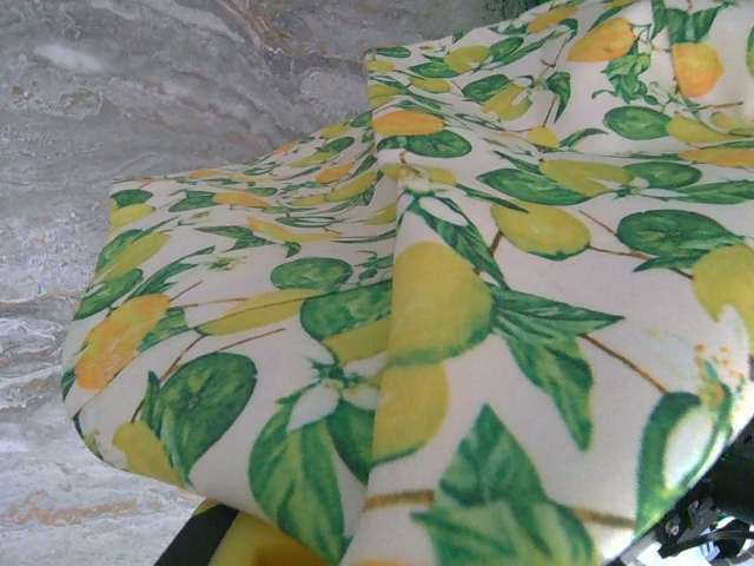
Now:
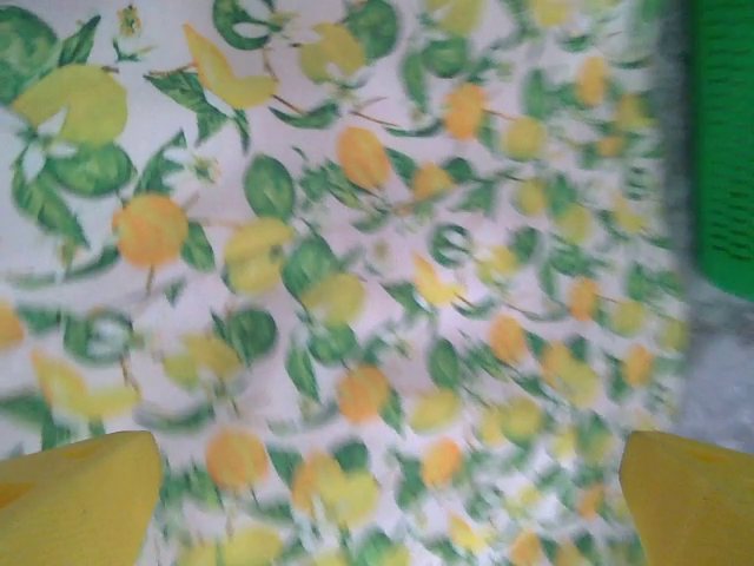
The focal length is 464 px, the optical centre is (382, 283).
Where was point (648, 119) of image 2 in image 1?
out of view
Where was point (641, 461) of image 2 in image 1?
on the gripper
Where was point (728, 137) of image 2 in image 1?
out of view
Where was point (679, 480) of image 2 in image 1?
on the gripper
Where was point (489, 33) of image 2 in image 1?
out of view
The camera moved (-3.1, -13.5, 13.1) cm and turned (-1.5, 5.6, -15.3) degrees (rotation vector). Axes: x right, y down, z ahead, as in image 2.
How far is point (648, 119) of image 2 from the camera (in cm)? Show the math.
Match in image 1: out of view, so can't triangulate
Depth by eye ≈ 25.6 cm
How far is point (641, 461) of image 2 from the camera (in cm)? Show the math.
Match in image 1: it moves with the camera, so can't triangulate
Depth by eye ≈ 8.7 cm
